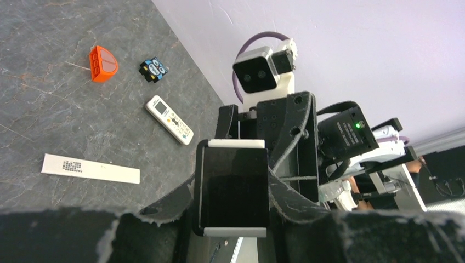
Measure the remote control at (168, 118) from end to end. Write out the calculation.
Physical size ≈ 12.9 cm
Edges: (150, 100), (190, 140)
Size in pixels = √((190 − 150)² + (140 − 100)²) = 57 px
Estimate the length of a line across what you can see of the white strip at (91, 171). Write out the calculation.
Physical size ≈ 14.9 cm
Edges: (43, 163), (139, 179)
Size in pixels = √((139 − 43)² + (179 − 163)²) = 97 px
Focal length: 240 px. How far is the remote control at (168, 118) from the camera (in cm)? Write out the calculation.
Distance from the camera = focal length × physical size / size in pixels = 240 × 12.9 / 57 = 54.3 cm
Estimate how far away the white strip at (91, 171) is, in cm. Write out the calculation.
Distance from the camera = focal length × physical size / size in pixels = 240 × 14.9 / 97 = 36.9 cm
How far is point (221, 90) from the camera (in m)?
0.835
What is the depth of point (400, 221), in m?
0.033
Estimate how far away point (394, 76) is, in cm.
68.1
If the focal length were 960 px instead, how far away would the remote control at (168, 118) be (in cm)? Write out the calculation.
Distance from the camera = focal length × physical size / size in pixels = 960 × 12.9 / 57 = 217.3 cm
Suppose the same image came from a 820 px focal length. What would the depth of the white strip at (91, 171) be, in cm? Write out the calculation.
Distance from the camera = focal length × physical size / size in pixels = 820 × 14.9 / 97 = 126.0 cm
